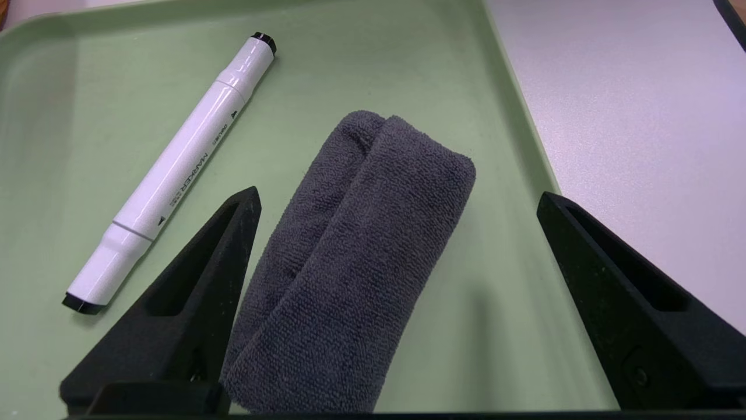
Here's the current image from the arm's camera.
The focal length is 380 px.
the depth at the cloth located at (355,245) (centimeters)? roughly 12.1 cm
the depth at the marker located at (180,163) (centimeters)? roughly 16.8 cm
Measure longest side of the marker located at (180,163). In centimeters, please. roughly 15.3 cm
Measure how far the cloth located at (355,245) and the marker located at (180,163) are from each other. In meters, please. roughly 0.099 m
